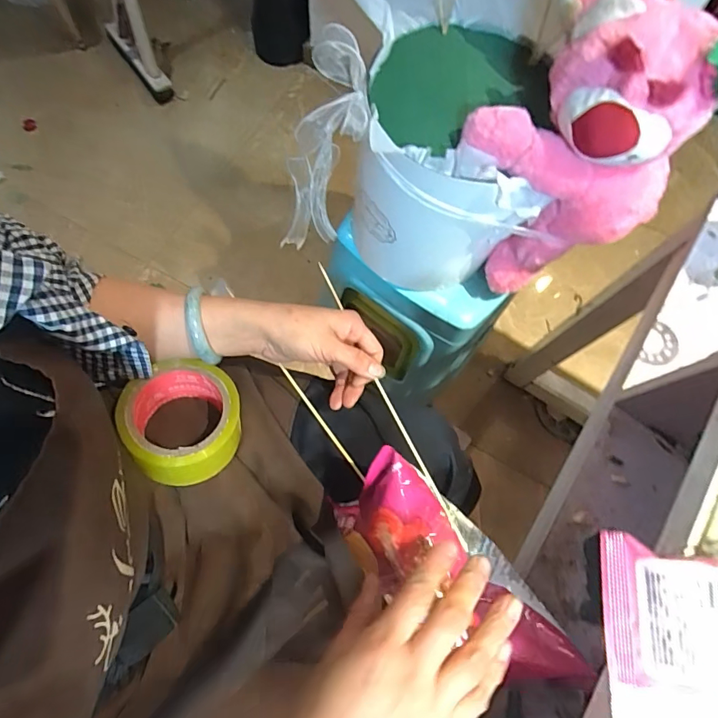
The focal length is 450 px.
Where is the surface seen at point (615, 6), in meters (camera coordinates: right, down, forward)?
(0.205, -0.285, 0.379)

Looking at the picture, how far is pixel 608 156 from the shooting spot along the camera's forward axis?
0.410m

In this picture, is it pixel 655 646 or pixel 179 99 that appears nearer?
pixel 655 646

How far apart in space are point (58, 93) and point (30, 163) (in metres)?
0.275

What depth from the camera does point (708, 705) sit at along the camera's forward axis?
22.2 centimetres

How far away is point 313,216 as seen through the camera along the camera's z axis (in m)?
0.639

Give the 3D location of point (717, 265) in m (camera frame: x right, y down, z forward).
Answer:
(0.394, -0.104, 0.533)

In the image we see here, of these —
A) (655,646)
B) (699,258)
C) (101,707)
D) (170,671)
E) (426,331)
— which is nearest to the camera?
(655,646)

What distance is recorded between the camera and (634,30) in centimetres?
36.5

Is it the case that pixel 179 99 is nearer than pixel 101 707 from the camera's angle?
No

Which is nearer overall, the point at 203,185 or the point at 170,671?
the point at 170,671

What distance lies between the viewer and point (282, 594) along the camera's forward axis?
17.16 inches

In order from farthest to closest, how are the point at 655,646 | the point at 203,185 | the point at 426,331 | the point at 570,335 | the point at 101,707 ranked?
the point at 203,185 → the point at 570,335 → the point at 426,331 → the point at 101,707 → the point at 655,646

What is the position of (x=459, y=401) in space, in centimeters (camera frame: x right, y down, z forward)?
(24.4, 10.5, 113.8)

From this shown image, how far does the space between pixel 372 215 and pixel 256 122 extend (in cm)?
90.0

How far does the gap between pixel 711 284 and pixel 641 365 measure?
0.437ft

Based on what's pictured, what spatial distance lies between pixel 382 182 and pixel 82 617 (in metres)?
0.474

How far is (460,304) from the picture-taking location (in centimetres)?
69.3

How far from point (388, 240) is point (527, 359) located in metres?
0.539

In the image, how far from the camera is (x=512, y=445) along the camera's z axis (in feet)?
3.510

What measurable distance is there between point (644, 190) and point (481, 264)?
0.228 m

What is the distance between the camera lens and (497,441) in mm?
1066

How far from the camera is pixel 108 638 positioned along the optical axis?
0.244 meters
